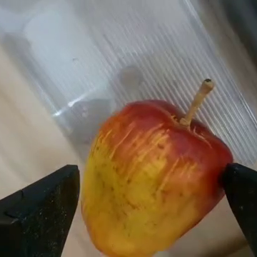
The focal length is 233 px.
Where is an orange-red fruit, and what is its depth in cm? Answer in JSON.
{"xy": [152, 178], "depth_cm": 8.7}
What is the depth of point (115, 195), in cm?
9.3
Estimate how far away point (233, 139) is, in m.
0.173
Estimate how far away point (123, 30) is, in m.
0.159
